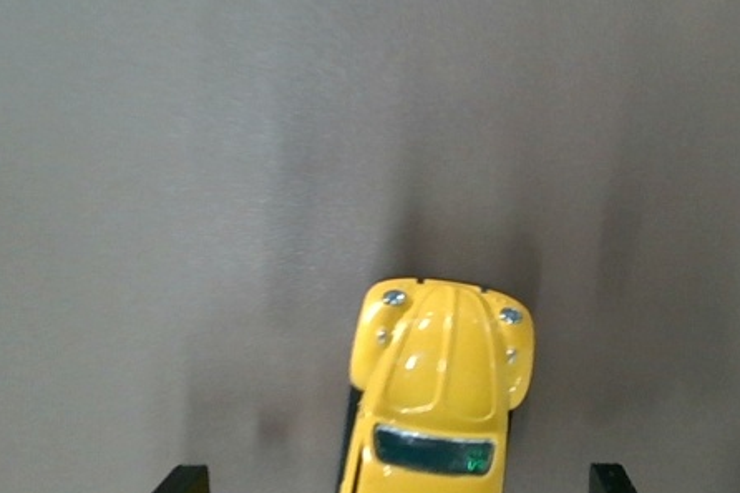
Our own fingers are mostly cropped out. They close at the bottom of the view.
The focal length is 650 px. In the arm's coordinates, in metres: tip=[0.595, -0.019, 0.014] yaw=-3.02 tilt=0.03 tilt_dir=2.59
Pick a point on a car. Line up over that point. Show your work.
Car: at (423, 457)
Where the gripper would land: (401, 476)
Offset right in the picture ≈ 0.006 m
Offset up in the picture ≈ 0.010 m
Picture right, in the arm's axes = (cos(yaw), sin(yaw)) = (cos(-3.02), sin(-3.02)) = (-0.993, -0.121)
Picture up, in the arm's axes = (-sin(yaw), cos(yaw)) = (0.121, -0.993)
Move = offset right × picture right + offset up × picture up = 0.006 × (-0.993, -0.121) + 0.010 × (0.121, -0.993) = (-0.005, -0.011) m
Target = tip + move = (0.595, -0.019) + (-0.005, -0.011) = (0.590, -0.030) m
Distance to move = √((-0.005)² + (-0.011)²) = 0.012 m
Lined up already (within 0.02 m)? 0.012 < 0.02, so yes
